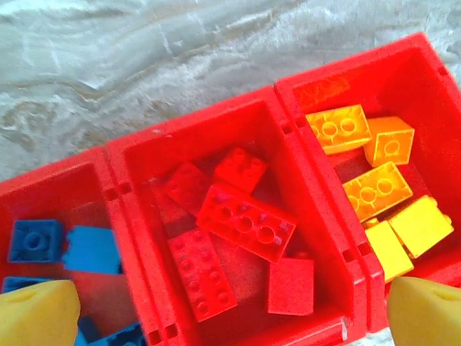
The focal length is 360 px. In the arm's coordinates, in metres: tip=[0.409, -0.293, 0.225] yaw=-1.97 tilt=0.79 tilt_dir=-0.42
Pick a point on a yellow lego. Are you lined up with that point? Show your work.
Yellow lego: at (341, 129)
Spot straight below the gripper: (227, 297)
Error right in the image ≈ 0.094 m
Error up in the image ≈ 0.129 m
Image right, in the arm's axes = (cos(yaw), sin(yaw)) = (cos(-1.97), sin(-1.97)) = (-0.389, -0.921)
Image up, in the arm's axes = (-sin(yaw), cos(yaw)) = (0.921, -0.389)
Move = error right × image right + error up × image up = 0.094 × (-0.389, -0.921) + 0.129 × (0.921, -0.389) = (0.082, -0.137) m
Goal = tip + move = (0.409, -0.293) + (0.082, -0.137) = (0.491, -0.430) m
Distance to move = √(0.082² + (-0.137)²) = 0.160 m
Lined up (within 0.02 m)? 0.160 ≥ 0.02, so no
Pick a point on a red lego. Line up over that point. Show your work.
Red lego: at (204, 279)
Spot straight below the gripper: (227, 297)
Error right in the image ≈ -0.016 m
Error up in the image ≈ 0.013 m
Image right, in the arm's axes = (cos(yaw), sin(yaw)) = (cos(-1.97), sin(-1.97)) = (-0.389, -0.921)
Image up, in the arm's axes = (-sin(yaw), cos(yaw)) = (0.921, -0.389)
Move = error right × image right + error up × image up = -0.016 × (-0.389, -0.921) + 0.013 × (0.921, -0.389) = (0.018, 0.010) m
Goal = tip + move = (0.409, -0.293) + (0.018, 0.010) = (0.427, -0.283) m
Distance to move = √(0.018² + 0.010²) = 0.021 m
Lined up before the move (within 0.02 m)? 0.021 ≥ 0.02, so no
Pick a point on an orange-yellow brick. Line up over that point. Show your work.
Orange-yellow brick: at (391, 141)
Spot straight below the gripper: (227, 297)
Error right in the image ≈ 0.134 m
Error up in the image ≈ 0.119 m
Image right, in the arm's axes = (cos(yaw), sin(yaw)) = (cos(-1.97), sin(-1.97)) = (-0.389, -0.921)
Image up, in the arm's axes = (-sin(yaw), cos(yaw)) = (0.921, -0.389)
Move = error right × image right + error up × image up = 0.134 × (-0.389, -0.921) + 0.119 × (0.921, -0.389) = (0.057, -0.170) m
Goal = tip + move = (0.409, -0.293) + (0.057, -0.170) = (0.466, -0.463) m
Distance to move = √(0.057² + (-0.170)²) = 0.179 m
Lined up before the move (within 0.02 m)? 0.179 ≥ 0.02, so no
